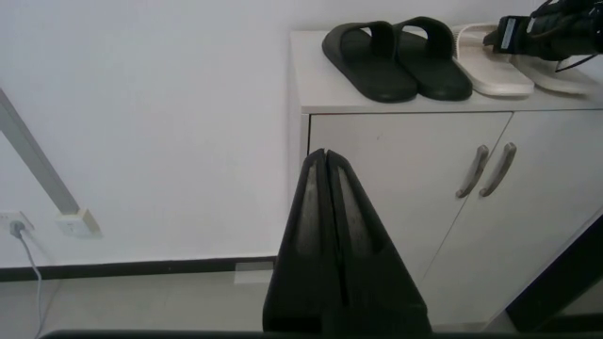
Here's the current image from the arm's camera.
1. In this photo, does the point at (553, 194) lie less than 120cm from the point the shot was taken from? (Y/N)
Y.
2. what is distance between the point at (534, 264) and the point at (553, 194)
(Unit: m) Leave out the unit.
0.234
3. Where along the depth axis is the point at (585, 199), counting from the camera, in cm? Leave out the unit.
53.3
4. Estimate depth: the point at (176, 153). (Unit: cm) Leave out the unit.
76.9
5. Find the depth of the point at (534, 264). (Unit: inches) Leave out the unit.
26.1
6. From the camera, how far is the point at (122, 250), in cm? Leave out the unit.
99.2
